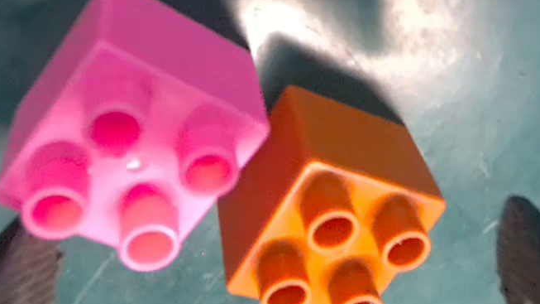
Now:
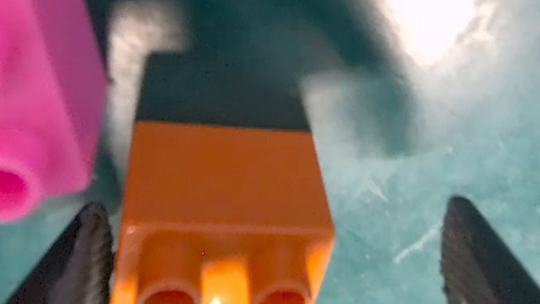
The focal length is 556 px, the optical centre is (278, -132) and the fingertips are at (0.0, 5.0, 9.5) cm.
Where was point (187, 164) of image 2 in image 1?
[336, 127]
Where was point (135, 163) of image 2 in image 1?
[298, 117]
